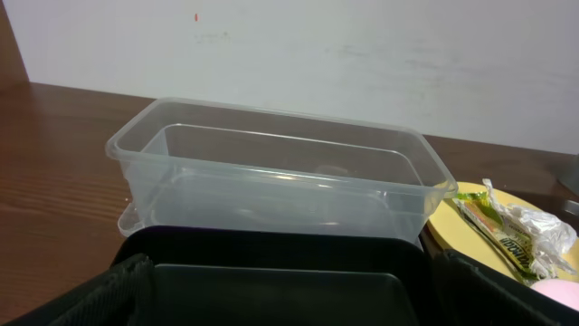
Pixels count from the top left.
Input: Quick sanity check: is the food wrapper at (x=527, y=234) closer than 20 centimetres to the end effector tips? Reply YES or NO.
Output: NO.
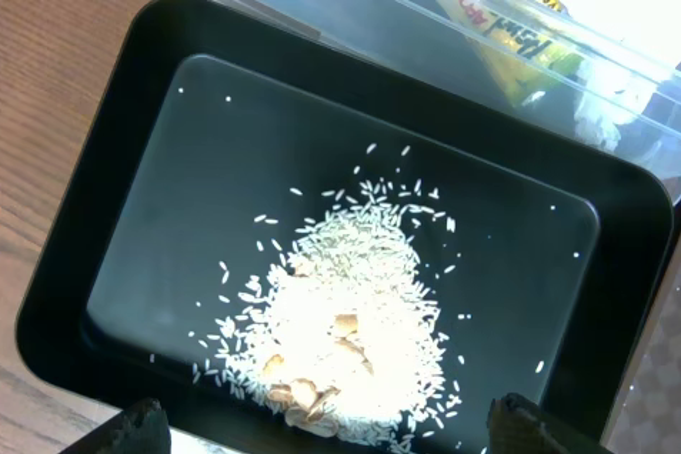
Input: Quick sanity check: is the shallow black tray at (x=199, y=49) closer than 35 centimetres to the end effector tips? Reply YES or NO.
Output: YES.
